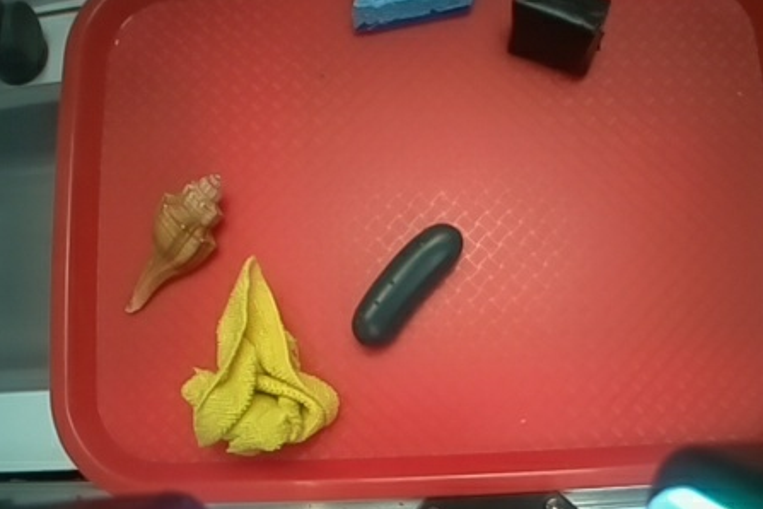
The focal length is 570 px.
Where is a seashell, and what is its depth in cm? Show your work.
Location: (180, 241)
Edge pixels: (152, 237), (209, 256)
Apparent size = sqrt((209 - 152)^2 + (256 - 237)^2) = 60 px
Physical size: about 2.9 cm
Depth = focal length * physical size / apparent size = 570 * 2.9 / 60 = 27.6 cm
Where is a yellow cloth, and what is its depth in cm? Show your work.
Location: (255, 368)
Edge pixels: (187, 403), (294, 339)
Apparent size = sqrt((294 - 187)^2 + (403 - 339)^2) = 125 px
Physical size: about 6.1 cm
Depth = focal length * physical size / apparent size = 570 * 6.1 / 125 = 27.8 cm
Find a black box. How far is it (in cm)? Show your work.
Location: (559, 23)
Edge pixels: (513, 9), (599, 40)
Apparent size = sqrt((599 - 513)^2 + (40 - 9)^2) = 91 px
Physical size: about 4.5 cm
Depth = focal length * physical size / apparent size = 570 * 4.5 / 91 = 28.2 cm
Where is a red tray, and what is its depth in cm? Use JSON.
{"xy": [681, 257], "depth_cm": 29.7}
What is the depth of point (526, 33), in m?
0.284
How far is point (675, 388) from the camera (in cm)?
29.1
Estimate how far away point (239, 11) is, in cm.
30.6
